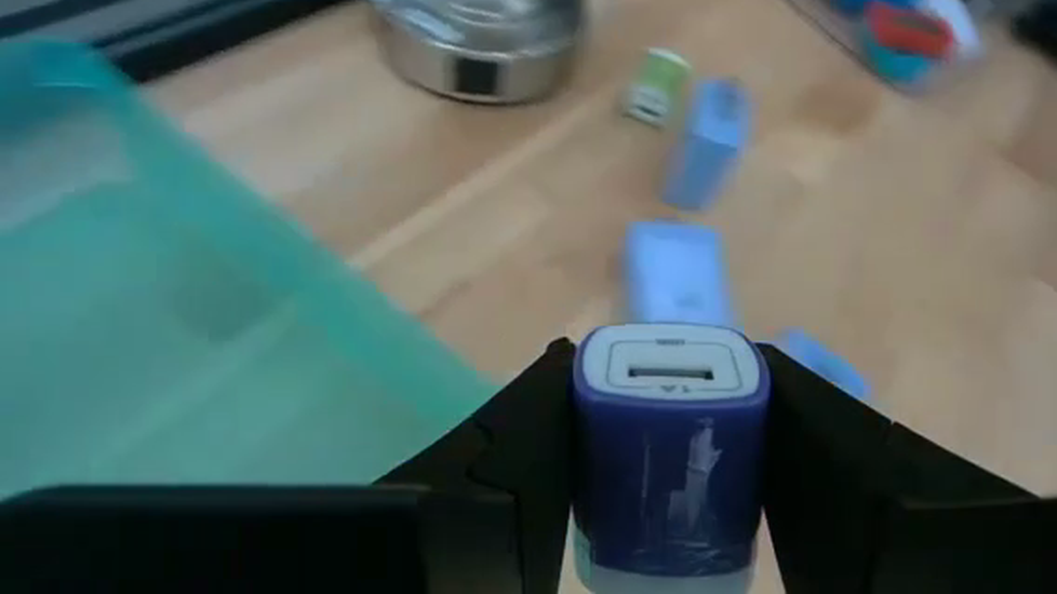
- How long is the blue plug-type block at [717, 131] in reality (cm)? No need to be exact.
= 7
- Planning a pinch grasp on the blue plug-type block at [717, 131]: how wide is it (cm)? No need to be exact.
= 3
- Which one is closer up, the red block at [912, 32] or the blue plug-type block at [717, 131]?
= blue plug-type block
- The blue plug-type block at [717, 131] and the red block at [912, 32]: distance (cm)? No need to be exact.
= 25
